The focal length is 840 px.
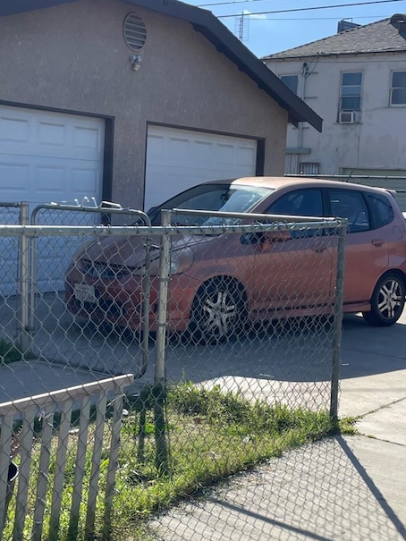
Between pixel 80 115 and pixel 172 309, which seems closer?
pixel 172 309

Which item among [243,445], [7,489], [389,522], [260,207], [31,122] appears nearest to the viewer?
[7,489]

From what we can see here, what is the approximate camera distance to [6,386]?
627cm

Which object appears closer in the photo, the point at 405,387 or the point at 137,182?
the point at 405,387

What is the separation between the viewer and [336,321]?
5.73 meters

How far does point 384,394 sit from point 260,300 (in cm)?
154

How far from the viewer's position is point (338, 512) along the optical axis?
4378 millimetres

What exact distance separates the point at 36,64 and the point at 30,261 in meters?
4.21

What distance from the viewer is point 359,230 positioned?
9.47 metres

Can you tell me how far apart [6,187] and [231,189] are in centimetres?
298

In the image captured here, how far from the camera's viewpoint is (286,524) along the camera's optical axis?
4.19 m

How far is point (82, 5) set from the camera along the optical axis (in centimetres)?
1088

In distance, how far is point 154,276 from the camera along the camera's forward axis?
7.34 meters

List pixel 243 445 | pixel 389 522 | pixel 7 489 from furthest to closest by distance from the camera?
pixel 243 445 → pixel 389 522 → pixel 7 489

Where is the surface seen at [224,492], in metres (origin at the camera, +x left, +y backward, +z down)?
(-0.12, -4.56, 1.21)

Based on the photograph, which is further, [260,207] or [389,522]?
[260,207]

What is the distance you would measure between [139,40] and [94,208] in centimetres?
542

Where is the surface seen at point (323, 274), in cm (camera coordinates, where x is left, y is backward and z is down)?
(-124, -864, 5)

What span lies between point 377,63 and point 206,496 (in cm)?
2452

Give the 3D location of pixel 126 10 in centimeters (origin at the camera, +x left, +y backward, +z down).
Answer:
(105, -1152, -358)

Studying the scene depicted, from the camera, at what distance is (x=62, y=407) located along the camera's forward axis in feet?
11.6

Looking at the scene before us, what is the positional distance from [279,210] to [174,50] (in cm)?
460

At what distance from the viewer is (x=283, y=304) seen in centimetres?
767
